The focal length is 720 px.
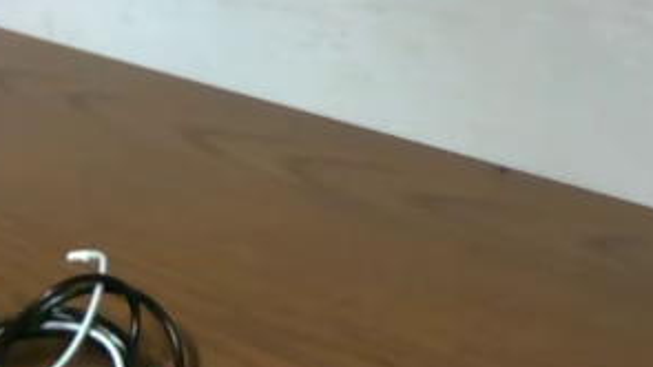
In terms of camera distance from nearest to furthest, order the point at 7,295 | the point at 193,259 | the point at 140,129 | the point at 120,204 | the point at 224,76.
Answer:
1. the point at 7,295
2. the point at 193,259
3. the point at 120,204
4. the point at 140,129
5. the point at 224,76

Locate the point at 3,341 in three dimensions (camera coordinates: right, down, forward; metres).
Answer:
(-0.145, 0.072, 0.330)

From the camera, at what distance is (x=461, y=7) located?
22.93 inches

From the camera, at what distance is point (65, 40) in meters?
0.744

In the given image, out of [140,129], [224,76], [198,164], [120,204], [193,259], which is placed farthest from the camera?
[224,76]

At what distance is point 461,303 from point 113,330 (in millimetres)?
201

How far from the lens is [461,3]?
0.582 m

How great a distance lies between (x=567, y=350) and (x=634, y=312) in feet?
0.238

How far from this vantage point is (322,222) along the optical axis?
1.620 ft

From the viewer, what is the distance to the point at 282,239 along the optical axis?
0.468 meters

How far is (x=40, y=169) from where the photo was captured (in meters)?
0.516

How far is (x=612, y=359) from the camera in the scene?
39.2 cm

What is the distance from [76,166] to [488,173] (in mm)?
320

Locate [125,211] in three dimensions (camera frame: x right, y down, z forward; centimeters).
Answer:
(-12.9, 1.9, 47.7)

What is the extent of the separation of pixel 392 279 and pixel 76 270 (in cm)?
18.4

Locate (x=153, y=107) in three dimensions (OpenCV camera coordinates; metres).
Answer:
(-0.146, -0.064, 0.637)

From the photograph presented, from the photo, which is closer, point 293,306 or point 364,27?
point 293,306

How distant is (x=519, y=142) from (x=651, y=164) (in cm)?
10.9

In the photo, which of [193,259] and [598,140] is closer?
[193,259]

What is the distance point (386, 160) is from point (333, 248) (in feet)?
0.495

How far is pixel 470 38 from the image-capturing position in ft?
1.932

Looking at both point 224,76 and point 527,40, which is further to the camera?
point 224,76

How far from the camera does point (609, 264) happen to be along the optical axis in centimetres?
48.7
